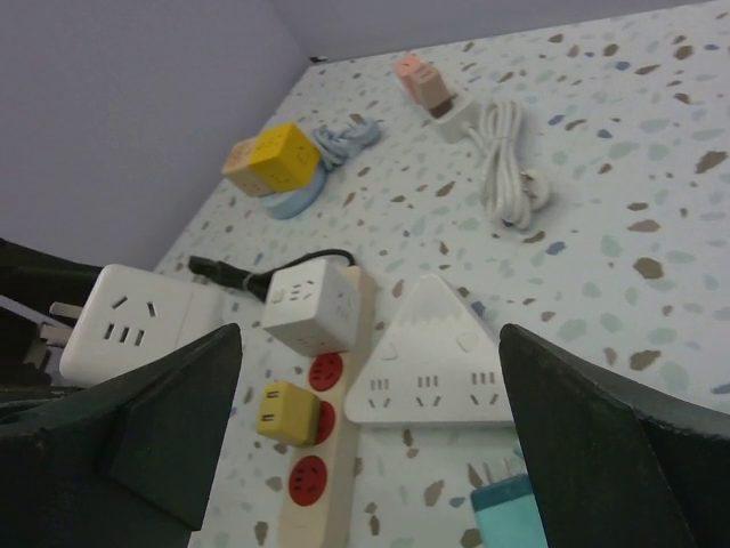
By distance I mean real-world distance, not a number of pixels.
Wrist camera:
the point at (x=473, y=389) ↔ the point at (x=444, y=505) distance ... 8 centimeters
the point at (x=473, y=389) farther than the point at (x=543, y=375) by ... 20 centimeters
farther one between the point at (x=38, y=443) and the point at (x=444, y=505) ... the point at (x=444, y=505)
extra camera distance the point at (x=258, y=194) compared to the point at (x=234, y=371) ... 48 centimeters
